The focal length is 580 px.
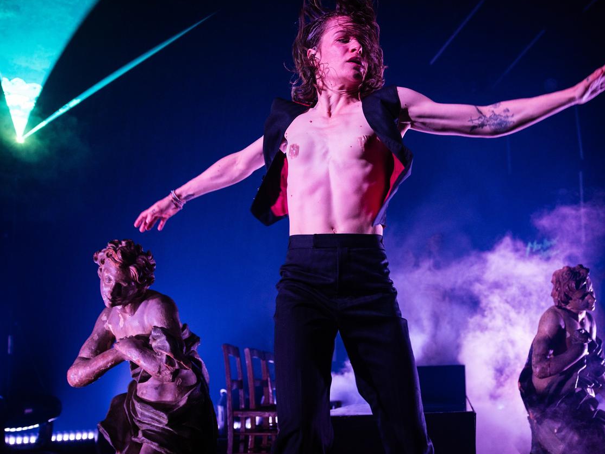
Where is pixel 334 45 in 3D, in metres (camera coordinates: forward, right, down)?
(2.39, 0.13, -0.75)

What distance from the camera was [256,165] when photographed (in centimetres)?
260

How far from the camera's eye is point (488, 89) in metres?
7.61

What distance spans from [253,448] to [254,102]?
4467 millimetres

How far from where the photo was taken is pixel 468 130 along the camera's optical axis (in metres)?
2.19

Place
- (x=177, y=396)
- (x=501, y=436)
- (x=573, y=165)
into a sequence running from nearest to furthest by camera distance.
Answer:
(x=177, y=396)
(x=501, y=436)
(x=573, y=165)

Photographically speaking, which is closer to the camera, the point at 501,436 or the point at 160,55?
the point at 501,436

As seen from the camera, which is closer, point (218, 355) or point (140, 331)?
point (140, 331)

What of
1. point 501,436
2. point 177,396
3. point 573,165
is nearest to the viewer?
point 177,396

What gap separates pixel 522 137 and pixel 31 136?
245 inches

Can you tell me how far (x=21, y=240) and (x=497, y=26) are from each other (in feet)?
21.7

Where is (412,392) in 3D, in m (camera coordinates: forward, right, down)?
(1.92, 0.36, 0.55)

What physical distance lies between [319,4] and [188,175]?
524 centimetres

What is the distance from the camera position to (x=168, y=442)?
2.55 meters

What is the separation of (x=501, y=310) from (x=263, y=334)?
305cm

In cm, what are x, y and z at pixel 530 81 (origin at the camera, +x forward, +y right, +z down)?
(750, 296, -189)

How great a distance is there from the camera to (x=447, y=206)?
7.72 meters

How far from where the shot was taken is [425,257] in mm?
7711

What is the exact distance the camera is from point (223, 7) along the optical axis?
7.85m

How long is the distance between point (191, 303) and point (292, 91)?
5.33 metres

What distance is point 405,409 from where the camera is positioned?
74.9 inches

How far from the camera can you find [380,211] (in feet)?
7.03
